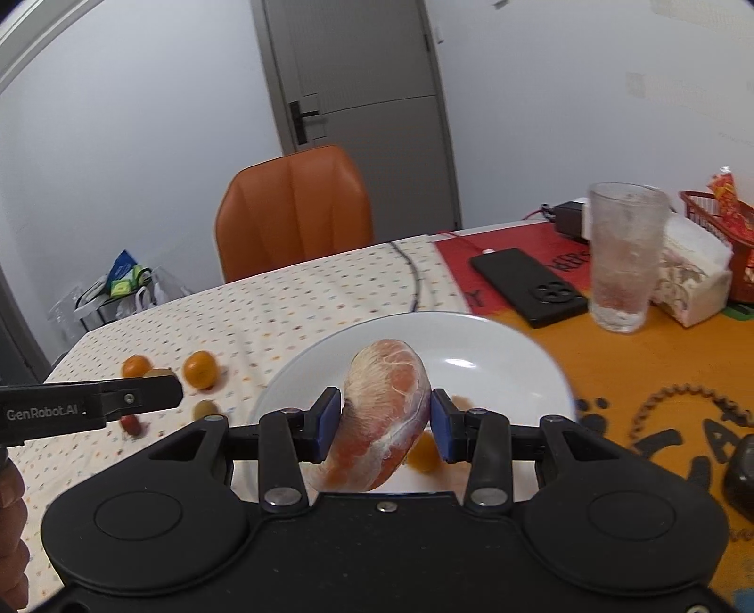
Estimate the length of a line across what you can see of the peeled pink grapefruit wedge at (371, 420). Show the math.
Actual span ≈ 3.0 cm
Edge pixels: (342, 410), (419, 436)
Apparent span = sqrt((419 - 342)^2 + (436 - 410)^2) = 81 px
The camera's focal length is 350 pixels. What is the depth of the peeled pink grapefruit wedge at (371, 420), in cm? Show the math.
Depth = focal length * actual span / apparent span = 350 * 3.0 / 81 = 13.0 cm
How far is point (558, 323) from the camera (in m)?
0.311
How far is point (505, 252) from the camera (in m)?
0.441
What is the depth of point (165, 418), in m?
0.289
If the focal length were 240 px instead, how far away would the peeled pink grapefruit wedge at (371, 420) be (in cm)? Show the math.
Depth = focal length * actual span / apparent span = 240 * 3.0 / 81 = 8.9 cm
